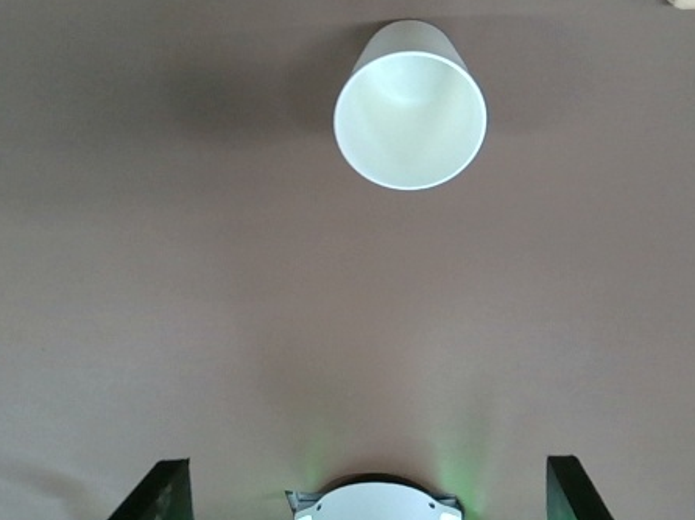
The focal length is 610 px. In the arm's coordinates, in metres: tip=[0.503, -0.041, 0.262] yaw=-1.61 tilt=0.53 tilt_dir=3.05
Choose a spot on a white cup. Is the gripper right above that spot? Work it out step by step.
White cup: at (410, 105)
Spot straight below the gripper: (396, 89)
Error right in the image ≈ 0.008 m
Error up in the image ≈ -0.010 m
Image right, in the arm's axes = (cos(yaw), sin(yaw)) = (cos(-1.61), sin(-1.61)) = (-0.039, -0.999)
Image up, in the arm's axes = (-sin(yaw), cos(yaw)) = (0.999, -0.039)
Move = error right * image right + error up * image up = 0.008 * (-0.039, -0.999) + (-0.010) * (0.999, -0.039) = (-0.010, -0.008) m
Target = tip + move = (0.503, -0.041) + (-0.010, -0.008) = (0.493, -0.049) m
Length of the move = sqrt((-0.010)^2 + (-0.008)^2) = 0.013 m
Lined up (within 0.02 m)? 0.013 < 0.02, so yes
